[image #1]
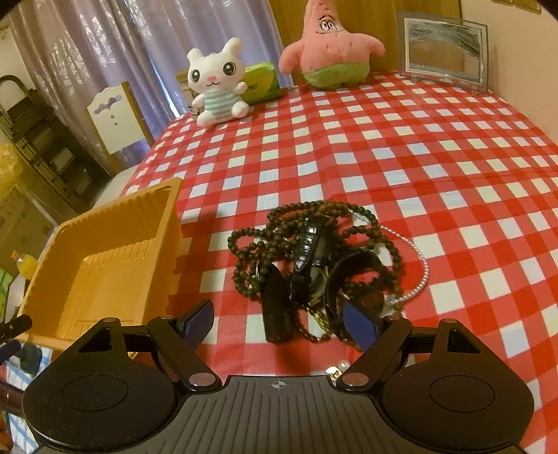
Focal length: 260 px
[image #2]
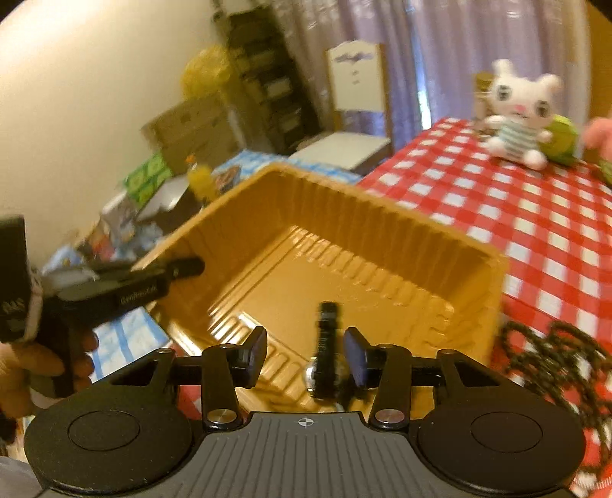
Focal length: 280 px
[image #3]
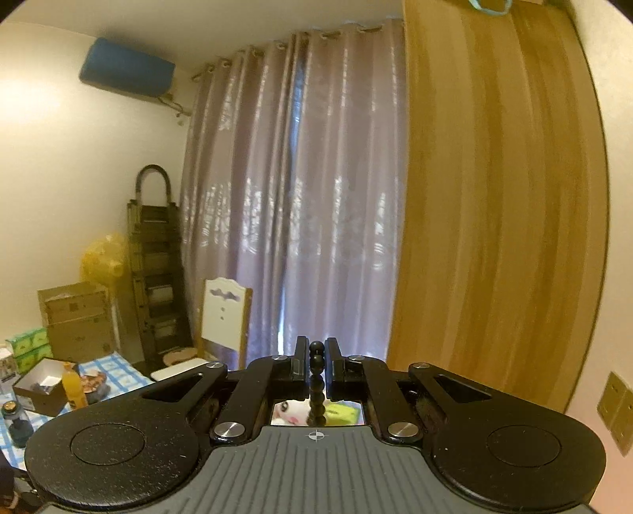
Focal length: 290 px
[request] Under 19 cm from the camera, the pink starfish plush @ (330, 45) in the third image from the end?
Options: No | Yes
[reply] No
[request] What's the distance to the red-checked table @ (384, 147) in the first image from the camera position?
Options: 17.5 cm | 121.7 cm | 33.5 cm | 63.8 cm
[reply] 33.5 cm
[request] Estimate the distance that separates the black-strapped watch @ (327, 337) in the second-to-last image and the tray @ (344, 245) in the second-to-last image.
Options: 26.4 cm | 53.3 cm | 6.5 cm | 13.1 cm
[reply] 13.1 cm
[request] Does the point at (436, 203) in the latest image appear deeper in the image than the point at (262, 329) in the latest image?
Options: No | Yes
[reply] No
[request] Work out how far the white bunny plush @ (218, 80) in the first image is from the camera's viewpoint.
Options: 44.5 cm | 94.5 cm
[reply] 44.5 cm
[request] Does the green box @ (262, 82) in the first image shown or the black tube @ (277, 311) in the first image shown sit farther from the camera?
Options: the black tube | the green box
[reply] the green box
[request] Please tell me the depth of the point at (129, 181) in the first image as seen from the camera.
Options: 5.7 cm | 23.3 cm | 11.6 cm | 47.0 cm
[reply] 47.0 cm
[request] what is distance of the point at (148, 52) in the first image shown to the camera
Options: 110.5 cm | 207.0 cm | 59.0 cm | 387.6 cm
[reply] 110.5 cm
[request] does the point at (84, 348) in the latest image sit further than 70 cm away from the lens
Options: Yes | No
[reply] Yes
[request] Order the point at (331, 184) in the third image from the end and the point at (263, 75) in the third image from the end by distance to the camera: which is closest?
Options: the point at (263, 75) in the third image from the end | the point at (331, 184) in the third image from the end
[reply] the point at (331, 184) in the third image from the end
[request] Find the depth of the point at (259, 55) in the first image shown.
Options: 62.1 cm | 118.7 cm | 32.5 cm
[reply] 118.7 cm
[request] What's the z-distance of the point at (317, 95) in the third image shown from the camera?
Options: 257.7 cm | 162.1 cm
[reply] 162.1 cm
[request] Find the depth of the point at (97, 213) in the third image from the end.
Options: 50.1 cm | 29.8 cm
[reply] 29.8 cm
